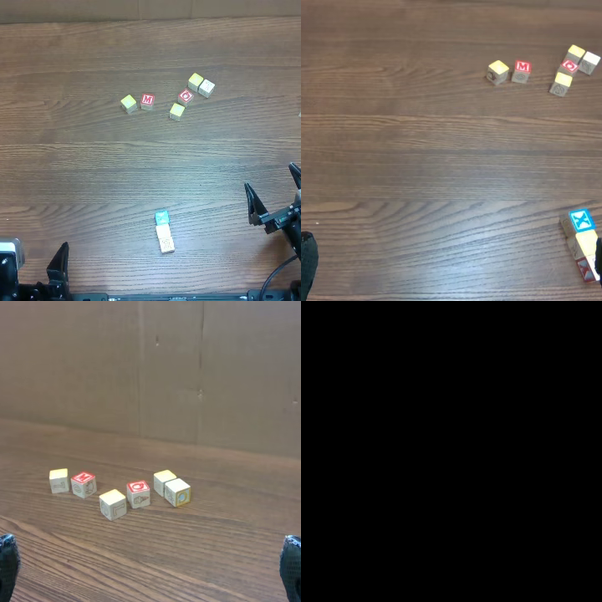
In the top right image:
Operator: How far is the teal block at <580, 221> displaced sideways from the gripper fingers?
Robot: 17.5 centimeters right
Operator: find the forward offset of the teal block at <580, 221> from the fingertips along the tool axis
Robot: 22.3 centimeters
